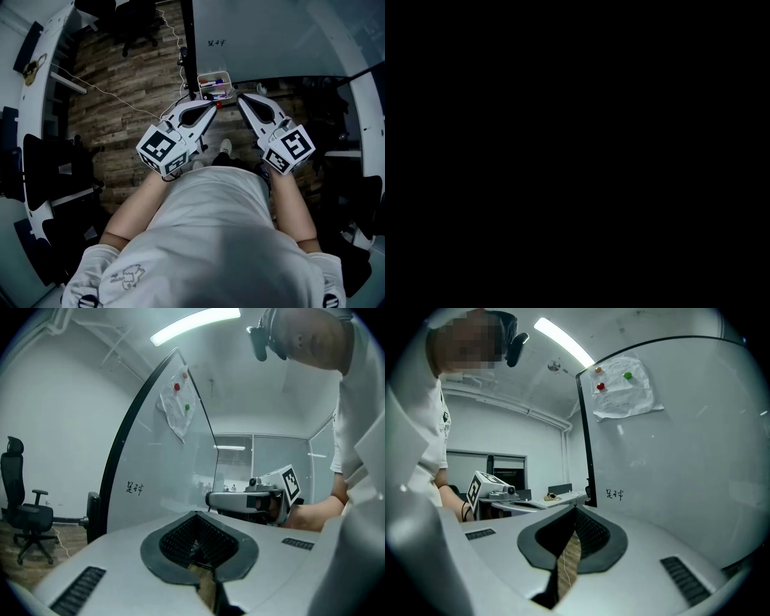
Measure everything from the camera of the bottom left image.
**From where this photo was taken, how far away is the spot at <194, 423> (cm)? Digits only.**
50.5

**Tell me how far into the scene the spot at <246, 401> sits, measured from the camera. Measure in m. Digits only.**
2.057

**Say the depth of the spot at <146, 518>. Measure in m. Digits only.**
0.248

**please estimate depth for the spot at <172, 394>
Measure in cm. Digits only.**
29.9

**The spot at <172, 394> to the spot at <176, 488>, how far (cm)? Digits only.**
36.3

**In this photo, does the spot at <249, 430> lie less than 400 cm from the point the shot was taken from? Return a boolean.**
True

